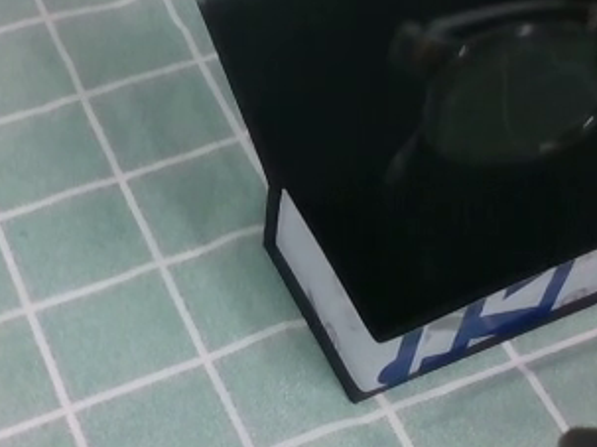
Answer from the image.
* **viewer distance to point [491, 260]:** 14.7 inches
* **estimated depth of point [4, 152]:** 16.7 inches
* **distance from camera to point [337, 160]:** 15.2 inches
